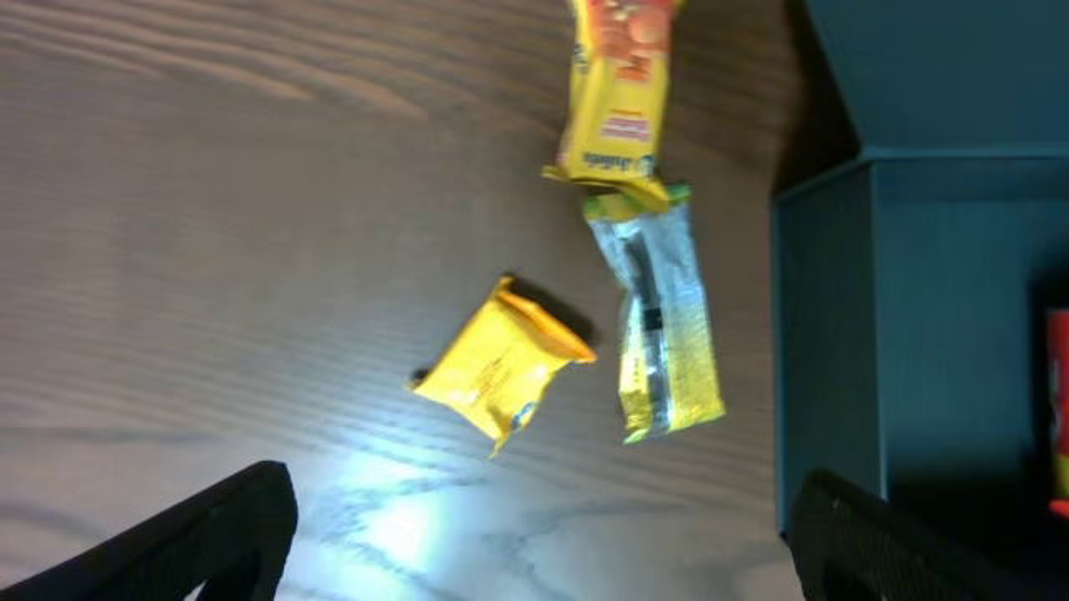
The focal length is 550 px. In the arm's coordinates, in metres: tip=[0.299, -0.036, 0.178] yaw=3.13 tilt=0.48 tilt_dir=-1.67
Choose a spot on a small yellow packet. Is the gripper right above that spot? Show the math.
Small yellow packet: pixel (513, 348)
Going straight down, the gripper lands at: (521, 379)
Gap right in the image ≈ -0.003 m
Gap up in the image ≈ 0.015 m
Image right, in the arm's axes = (cos(yaw), sin(yaw)) = (cos(3.13), sin(3.13)) = (-1.000, 0.012)
Image up, in the arm's axes = (-sin(yaw), cos(yaw)) = (-0.012, -1.000)
Move = gap right * image right + gap up * image up = -0.003 * (-1.000, 0.012) + 0.015 * (-0.012, -1.000) = (0.003, -0.015) m
New position = tip + move = (0.299, -0.036) + (0.003, -0.015) = (0.302, -0.051) m
Length of the move = sqrt(0.003^2 + (-0.015)^2) = 0.015 m
Lined up (within 0.02 m)? 0.015 < 0.02, so yes
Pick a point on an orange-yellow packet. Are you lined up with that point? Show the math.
Orange-yellow packet: pixel (607, 157)
Going straight down, the gripper lands at: (521, 379)
Gap right in the image ≈ 0.040 m
Gap up in the image ≈ 0.105 m
Image right, in the arm's axes = (cos(yaw), sin(yaw)) = (cos(3.13), sin(3.13)) = (-1.000, 0.012)
Image up, in the arm's axes = (-sin(yaw), cos(yaw)) = (-0.012, -1.000)
Move = gap right * image right + gap up * image up = 0.040 * (-1.000, 0.012) + 0.105 * (-0.012, -1.000) = (-0.041, -0.105) m
New position = tip + move = (0.299, -0.036) + (-0.041, -0.105) = (0.258, -0.141) m
Length of the move = sqrt((-0.041)^2 + (-0.105)^2) = 0.113 m
Lined up (within 0.02 m)? 0.113 >= 0.02, so no
